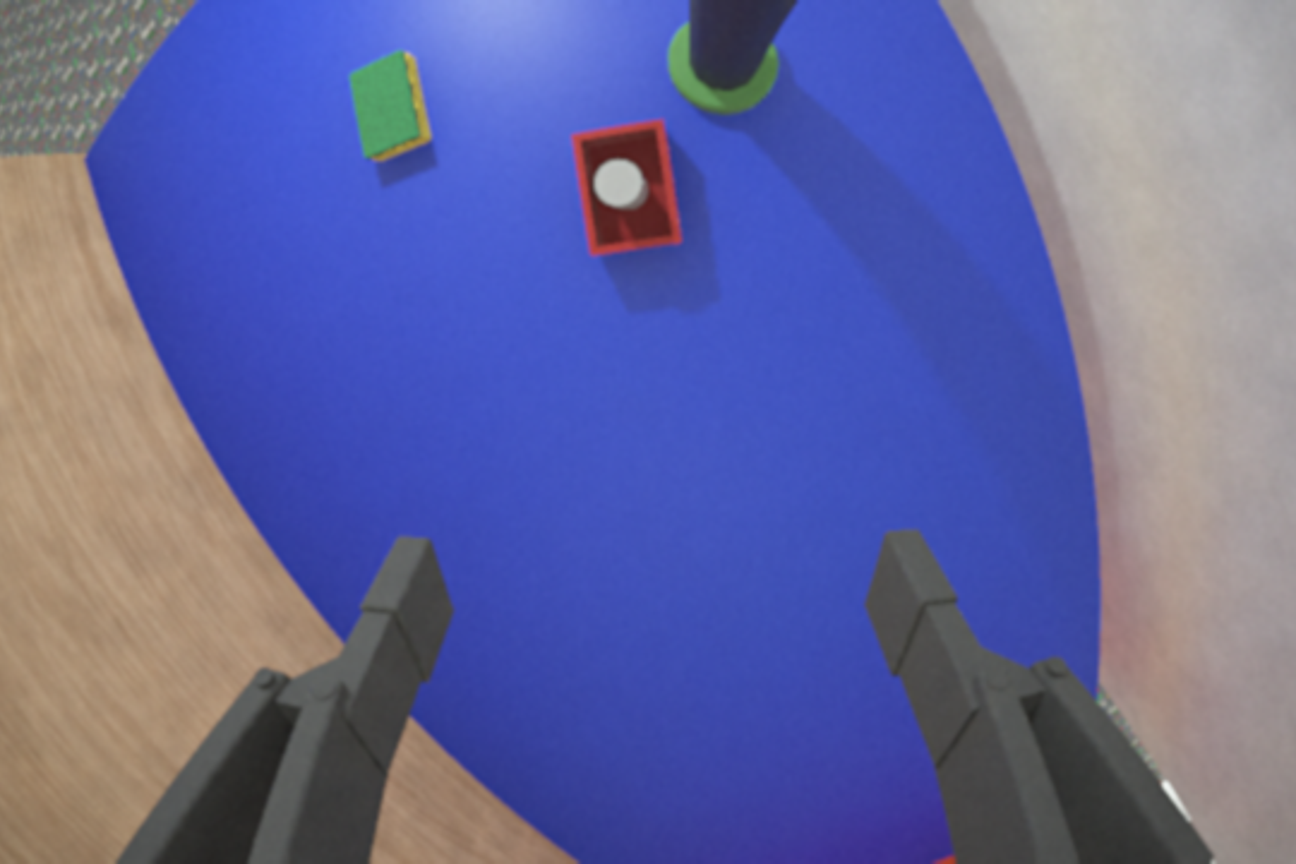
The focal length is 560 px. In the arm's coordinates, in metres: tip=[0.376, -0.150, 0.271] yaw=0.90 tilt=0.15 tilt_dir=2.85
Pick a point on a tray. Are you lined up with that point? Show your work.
Tray: pixel (654, 202)
Where the gripper would land: (678, 326)
Gap right in the picture ~ -0.019 m
Gap up in the picture ~ 0.108 m
Picture right, in the arm's axes = (cos(yaw), sin(yaw)) = (cos(0.90), sin(0.90)) = (0.622, 0.783)
Picture up, in the arm's axes = (-sin(yaw), cos(yaw)) = (-0.783, 0.622)
Move = gap right * picture right + gap up * picture up = -0.019 * (0.622, 0.783) + 0.108 * (-0.783, 0.622) = (-0.096, 0.052) m
Target = tip + move = (0.376, -0.150) + (-0.096, 0.052) = (0.280, -0.098) m
Distance to move = sqrt((-0.096)**2 + 0.052**2) = 0.109 m
Lined up (within 0.02 m)? 0.109 >= 0.02, so no
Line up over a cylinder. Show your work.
Cylinder: pixel (620, 186)
Where the gripper would land: (678, 326)
Gap right in the picture ~ -0.039 m
Gap up in the picture ~ 0.116 m
Picture right, in the arm's axes = (cos(yaw), sin(yaw)) = (cos(0.90), sin(0.90)) = (0.622, 0.783)
Picture up, in the arm's axes = (-sin(yaw), cos(yaw)) = (-0.783, 0.622)
Move = gap right * picture right + gap up * picture up = -0.039 * (0.622, 0.783) + 0.116 * (-0.783, 0.622) = (-0.115, 0.042) m
Target = tip + move = (0.376, -0.150) + (-0.115, 0.042) = (0.261, -0.108) m
Distance to move = sqrt((-0.115)**2 + 0.042**2) = 0.122 m
Lined up before the move (within 0.02 m)? 0.122 >= 0.02, so no
